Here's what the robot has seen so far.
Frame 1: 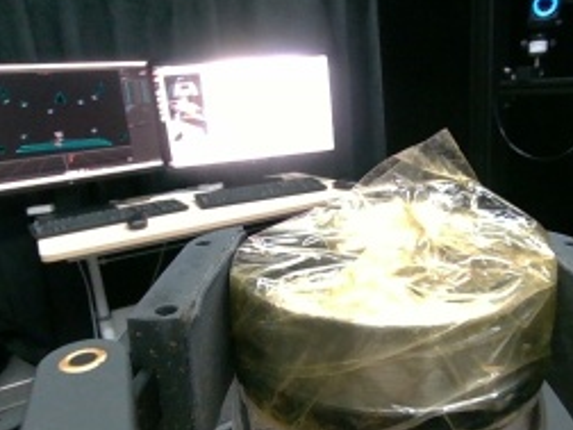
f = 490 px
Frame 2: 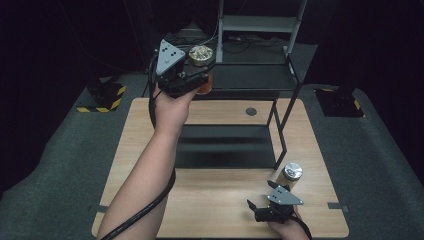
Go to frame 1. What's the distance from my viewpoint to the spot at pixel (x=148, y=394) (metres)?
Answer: The spot at pixel (x=148, y=394) appears at a camera distance of 0.07 m.
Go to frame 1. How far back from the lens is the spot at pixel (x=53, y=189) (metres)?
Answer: The range from the camera to the spot at pixel (x=53, y=189) is 1.71 m.
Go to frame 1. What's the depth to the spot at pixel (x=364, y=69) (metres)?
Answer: The spot at pixel (x=364, y=69) lies at roughly 2.19 m from the camera.
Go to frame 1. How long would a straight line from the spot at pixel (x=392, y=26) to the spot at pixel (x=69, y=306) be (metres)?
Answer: The straight-line distance between the spot at pixel (x=392, y=26) and the spot at pixel (x=69, y=306) is 1.44 m.
